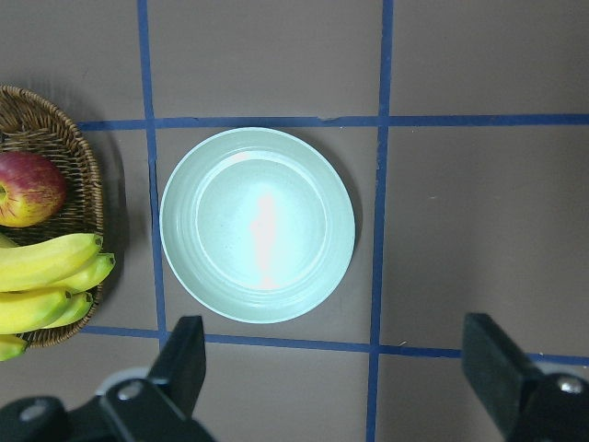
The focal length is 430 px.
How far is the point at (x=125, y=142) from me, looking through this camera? I'd estimate 45.8 centimetres.
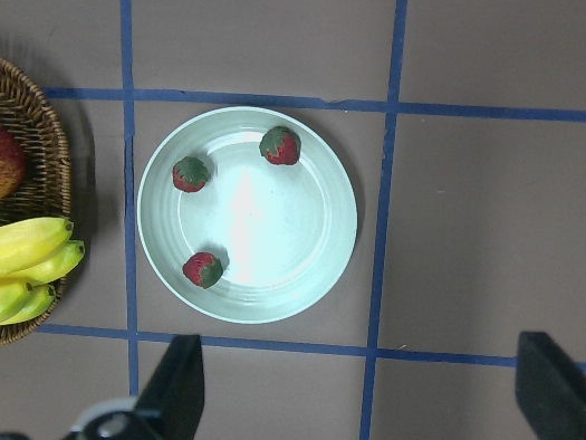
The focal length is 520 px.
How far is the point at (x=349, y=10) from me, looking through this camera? I'd estimate 44.6 centimetres.
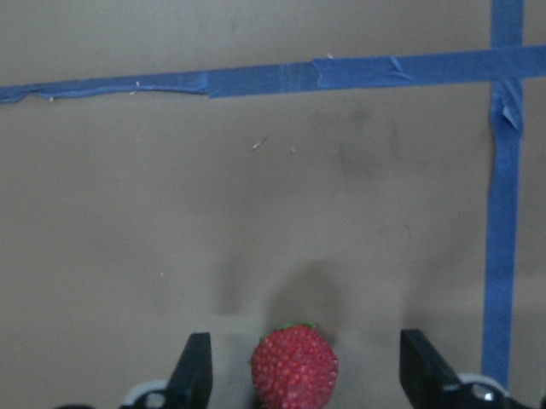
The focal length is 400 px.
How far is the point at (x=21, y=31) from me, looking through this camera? I'd estimate 14.7 centimetres.
